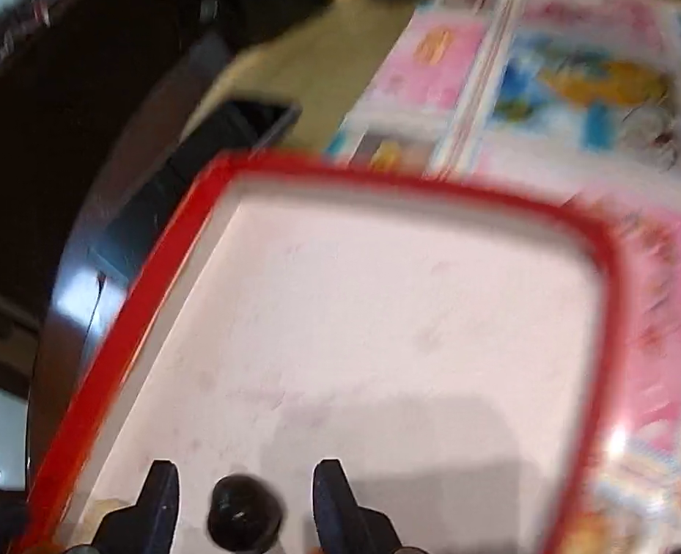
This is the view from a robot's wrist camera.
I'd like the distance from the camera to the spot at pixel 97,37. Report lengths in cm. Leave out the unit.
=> 94.2
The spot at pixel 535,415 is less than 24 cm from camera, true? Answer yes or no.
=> Yes
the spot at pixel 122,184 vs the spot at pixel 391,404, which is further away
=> spot at pixel 122,184
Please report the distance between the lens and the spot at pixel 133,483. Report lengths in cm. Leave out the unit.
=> 17.7
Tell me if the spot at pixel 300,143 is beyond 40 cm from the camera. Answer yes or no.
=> No
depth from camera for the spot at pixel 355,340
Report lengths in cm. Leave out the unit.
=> 18.7
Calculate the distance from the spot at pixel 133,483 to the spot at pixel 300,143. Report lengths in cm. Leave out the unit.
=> 21.8
